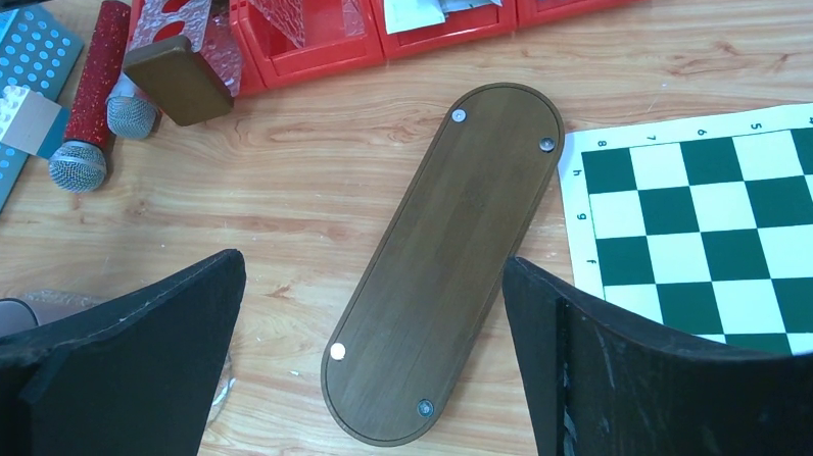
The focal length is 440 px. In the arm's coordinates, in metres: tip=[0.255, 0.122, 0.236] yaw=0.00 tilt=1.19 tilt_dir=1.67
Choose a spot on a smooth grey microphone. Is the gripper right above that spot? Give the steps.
Smooth grey microphone: at (133, 113)
Spot straight below the gripper: (444, 308)
Offset right in the picture ≈ -0.314 m
Offset up in the picture ≈ 0.202 m
Picture right, in the arm's axes = (cos(yaw), sin(yaw)) = (cos(0.00), sin(0.00)) = (1.000, 0.000)
Picture up, in the arm's axes = (-sin(yaw), cos(yaw)) = (0.000, 1.000)
Move = offset right · picture right + offset up · picture up = -0.314 · (1.000, 0.000) + 0.202 · (0.000, 1.000) = (-0.314, 0.202) m
Goal = tip + move = (0.255, 0.122) + (-0.314, 0.202) = (-0.059, 0.324) m
Distance to move = √((-0.314)² + 0.202²) = 0.373 m
Lined up (within 0.02 m)? 0.373 ≥ 0.02, so no
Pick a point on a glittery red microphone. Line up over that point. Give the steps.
Glittery red microphone: at (79, 167)
Spot straight below the gripper: (444, 308)
Offset right in the picture ≈ -0.367 m
Offset up in the picture ≈ 0.146 m
Picture right, in the arm's axes = (cos(yaw), sin(yaw)) = (cos(0.00), sin(0.00)) = (1.000, 0.000)
Picture up, in the arm's axes = (-sin(yaw), cos(yaw)) = (0.000, 1.000)
Move = offset right · picture right + offset up · picture up = -0.367 · (1.000, 0.000) + 0.146 · (0.000, 1.000) = (-0.367, 0.146) m
Goal = tip + move = (0.255, 0.122) + (-0.367, 0.146) = (-0.112, 0.268) m
Distance to move = √((-0.367)² + 0.146²) = 0.395 m
Lined up already (within 0.02 m)? 0.395 ≥ 0.02, so no
